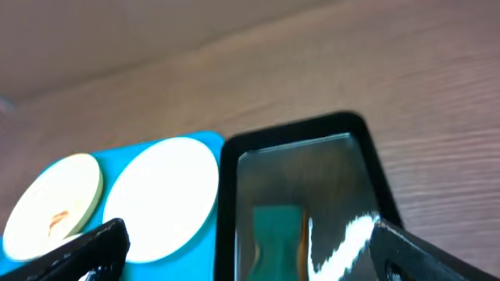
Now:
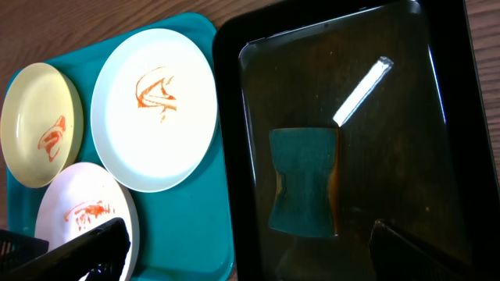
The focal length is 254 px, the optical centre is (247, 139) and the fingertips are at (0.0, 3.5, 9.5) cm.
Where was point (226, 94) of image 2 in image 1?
[225, 183]
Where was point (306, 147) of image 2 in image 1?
[280, 219]
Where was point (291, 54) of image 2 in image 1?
[275, 160]
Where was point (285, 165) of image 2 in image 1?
[263, 234]
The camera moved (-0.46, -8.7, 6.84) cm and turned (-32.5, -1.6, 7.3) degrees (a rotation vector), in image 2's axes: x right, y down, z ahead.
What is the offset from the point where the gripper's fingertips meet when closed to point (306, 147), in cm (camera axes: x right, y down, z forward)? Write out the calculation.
Same point in image 1: (280, 219)
Lens distortion: small
Corrected for the turn = (280, 219) rotated by (32.5, 1.6, -7.3) degrees = (288, 66)
Disparity in y = 66 - 147 = -81 px
Pixels from centre = 66 - 139 = -73 px
Depth = (focal length * move down - pixels from centre * move ahead) / disparity = (254 * (-8.7) - (-73) * 6.84) / (-81) = (-2209.8 - (-499.32)) / (-81) = -1710.48 / (-81) = 21.1 cm
Right of the camera = (x - centre x) * depth / focal length = (306 - 247) * 21.1 / 254 = 4.9 cm
Down from the camera = (y - centre y) * depth / focal length = (147 - 139) * 21.1 / 254 = 0.7 cm
From the fingertips = (right, down, depth) - fingertips = (4.9, 0.7, 21.1) - (0.0, 3.5, 9.5) = (4.9, -2.8, 11.6) cm
Between the fingers? no
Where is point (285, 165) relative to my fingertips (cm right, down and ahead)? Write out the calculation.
Same point in image 1: (263, 234)
Lens distortion: small
Corrected for the turn = (263, 234) rotated by (32.5, 1.6, -7.3) degrees = (272, 82)
Disparity in y = 82 - 165 = -83 px
Pixels from centre = 82 - 139 = -57 px
Depth = (focal length * move down - pixels from centre * move ahead) / disparity = (254 * (-8.7) - (-57) * 6.84) / (-83) = (-2209.8 - (-389.88)) / (-83) = -1819.92 / (-83) = 21.9 cm
Right of the camera = (x - centre x) * depth / focal length = (285 - 247) * 21.9 / 254 = 3.3 cm
Down from the camera = (y - centre y) * depth / focal length = (165 - 139) * 21.9 / 254 = 2.2 cm
From the fingertips = (right, down, depth) - fingertips = (3.3, 2.2, 21.9) - (0.0, 3.5, 9.5) = (3.3, -1.3, 12.4) cm
Between the fingers? no
